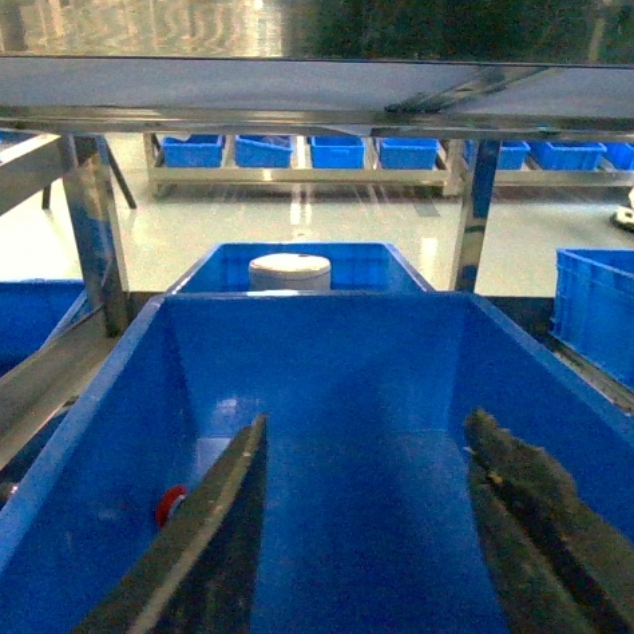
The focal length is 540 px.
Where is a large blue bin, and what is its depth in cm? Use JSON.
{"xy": [337, 456], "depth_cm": 59.9}
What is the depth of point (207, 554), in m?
0.069
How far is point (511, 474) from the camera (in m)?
0.080
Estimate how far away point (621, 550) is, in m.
0.068
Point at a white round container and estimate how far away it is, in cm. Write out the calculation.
Location: (281, 272)
Opposite edges: (249, 271), (329, 271)
Size in pixels = 329 - 249 = 80 px
Actual size: about 13.8 cm
Distance from the camera = focal length * actual size / size in pixels = 540 * 13.8 / 80 = 93.2 cm
